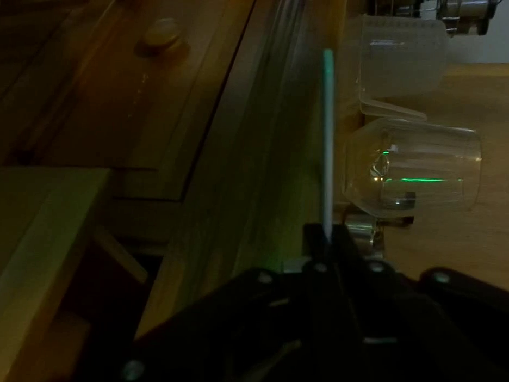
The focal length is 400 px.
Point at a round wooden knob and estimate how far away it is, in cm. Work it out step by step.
Pixel: (161, 37)
Endpoints: (143, 43), (179, 26)
Size in pixels = √((179 − 143)² + (43 − 26)²) = 40 px
Physical size ≈ 4.2 cm
Distance = focal length × physical size / size in pixels = 400 × 4.2 / 40 = 42.0 cm
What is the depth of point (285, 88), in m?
0.283
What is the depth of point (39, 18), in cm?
55.9
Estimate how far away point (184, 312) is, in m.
0.104
